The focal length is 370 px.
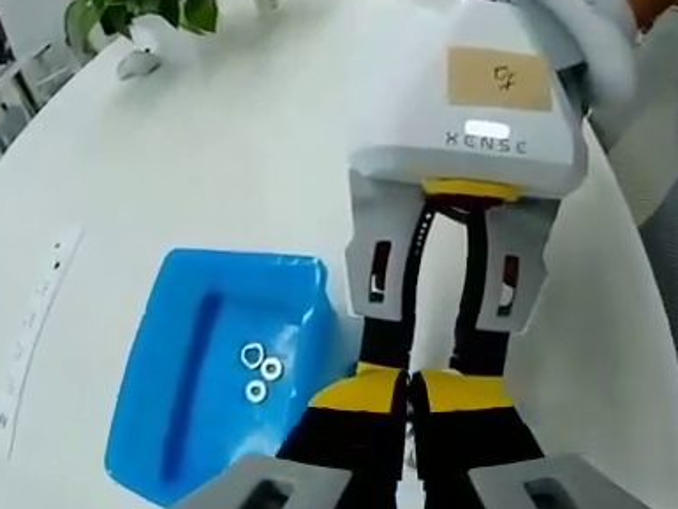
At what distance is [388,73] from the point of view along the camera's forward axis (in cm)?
8.1

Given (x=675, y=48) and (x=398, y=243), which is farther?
(x=675, y=48)

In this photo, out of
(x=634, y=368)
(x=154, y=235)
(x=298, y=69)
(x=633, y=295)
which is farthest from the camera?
(x=298, y=69)

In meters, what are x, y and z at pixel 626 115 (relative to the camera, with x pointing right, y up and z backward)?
(0.293, 0.137, -0.279)

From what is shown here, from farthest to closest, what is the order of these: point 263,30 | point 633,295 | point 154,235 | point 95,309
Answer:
point 263,30 > point 154,235 > point 95,309 > point 633,295

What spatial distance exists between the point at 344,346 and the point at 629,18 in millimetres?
233

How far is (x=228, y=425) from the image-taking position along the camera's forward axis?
224mm

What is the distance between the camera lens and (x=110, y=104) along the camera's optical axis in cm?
57.0

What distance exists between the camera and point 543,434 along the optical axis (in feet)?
0.596

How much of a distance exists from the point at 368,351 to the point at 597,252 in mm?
205

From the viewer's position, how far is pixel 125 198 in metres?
0.385

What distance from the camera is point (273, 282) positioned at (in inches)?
9.69

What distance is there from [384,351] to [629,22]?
15.0 cm

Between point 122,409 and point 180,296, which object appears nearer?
point 122,409

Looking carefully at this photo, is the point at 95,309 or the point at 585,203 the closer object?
the point at 585,203

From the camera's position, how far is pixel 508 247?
0.136 metres

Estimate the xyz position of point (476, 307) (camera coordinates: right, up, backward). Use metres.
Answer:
(0.056, -0.023, -0.145)

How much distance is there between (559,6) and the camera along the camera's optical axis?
0.063 m

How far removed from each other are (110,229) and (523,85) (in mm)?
418

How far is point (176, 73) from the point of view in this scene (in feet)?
1.886

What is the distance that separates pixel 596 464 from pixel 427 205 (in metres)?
0.191

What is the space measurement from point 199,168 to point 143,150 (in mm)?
128

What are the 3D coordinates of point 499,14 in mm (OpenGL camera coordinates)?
(38, 60, -72)
